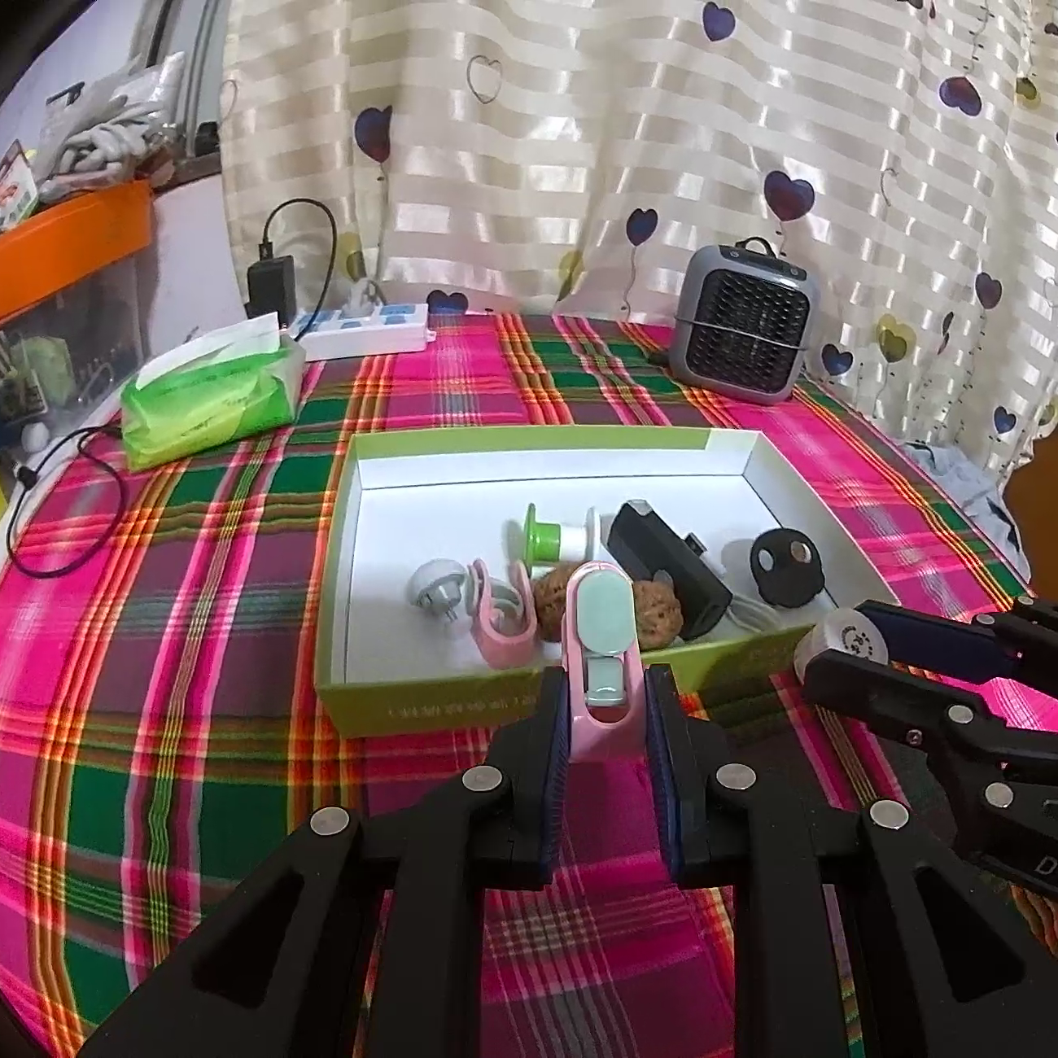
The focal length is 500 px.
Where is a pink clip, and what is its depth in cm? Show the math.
Pixel: (498, 604)
Edge pixels: (472, 614), (535, 614)
Apparent size = 535 - 472 = 63 px
Real size ≈ 2.5 cm
Distance = focal length × real size / apparent size = 500 × 2.5 / 63 = 19.8 cm
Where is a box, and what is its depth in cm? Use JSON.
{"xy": [417, 494], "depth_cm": 25.6}
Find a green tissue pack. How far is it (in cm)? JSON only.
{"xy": [231, 383], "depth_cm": 25.3}
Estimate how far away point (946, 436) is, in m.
0.804
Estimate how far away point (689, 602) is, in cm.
21.1
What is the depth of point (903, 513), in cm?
34.6
